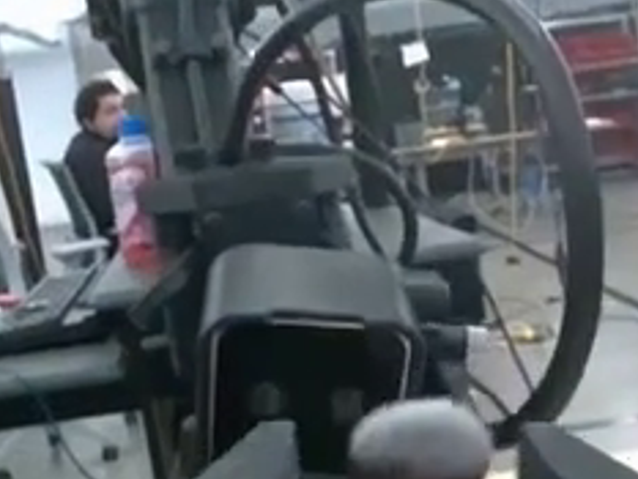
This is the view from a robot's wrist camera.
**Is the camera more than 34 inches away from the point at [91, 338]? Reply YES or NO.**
YES

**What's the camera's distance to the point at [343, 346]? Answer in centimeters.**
19.4 centimeters

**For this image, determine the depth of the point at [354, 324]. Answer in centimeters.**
19.2 centimeters

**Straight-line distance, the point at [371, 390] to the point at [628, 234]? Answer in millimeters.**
4504 millimeters

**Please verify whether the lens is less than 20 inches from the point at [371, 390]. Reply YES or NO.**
YES

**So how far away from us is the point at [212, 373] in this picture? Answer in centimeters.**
19.7 centimeters

